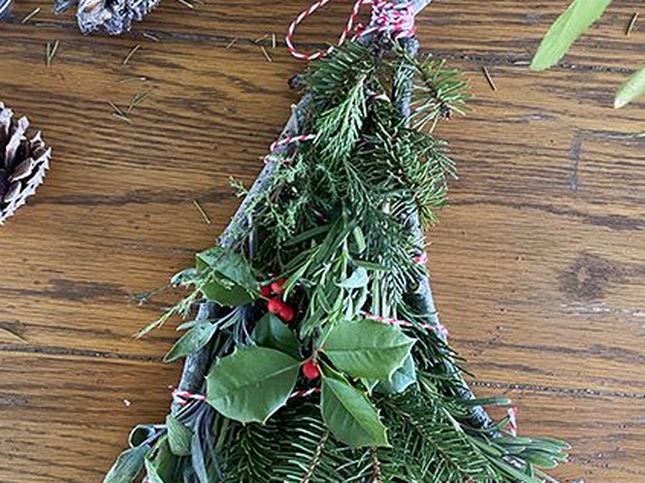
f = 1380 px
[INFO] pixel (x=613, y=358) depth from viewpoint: 78 cm.
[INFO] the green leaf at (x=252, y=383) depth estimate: 66 cm.
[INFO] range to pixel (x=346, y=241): 68 cm.
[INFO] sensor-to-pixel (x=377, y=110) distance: 71 cm.
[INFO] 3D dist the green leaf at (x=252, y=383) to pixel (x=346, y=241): 8 cm.
